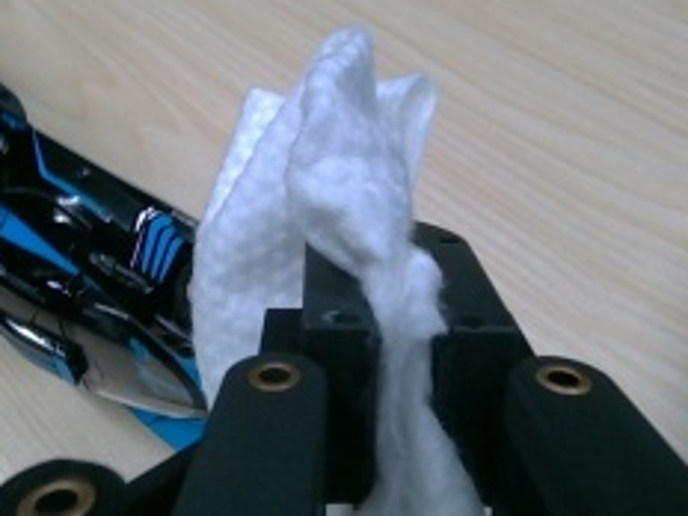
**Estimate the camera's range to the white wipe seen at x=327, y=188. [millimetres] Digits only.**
91

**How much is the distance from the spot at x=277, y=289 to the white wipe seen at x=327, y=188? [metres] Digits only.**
0.019

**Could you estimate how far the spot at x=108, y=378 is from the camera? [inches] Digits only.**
6.3

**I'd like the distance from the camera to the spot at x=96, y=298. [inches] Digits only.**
5.7

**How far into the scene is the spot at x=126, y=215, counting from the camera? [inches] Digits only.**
5.7

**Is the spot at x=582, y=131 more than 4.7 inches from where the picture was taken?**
yes

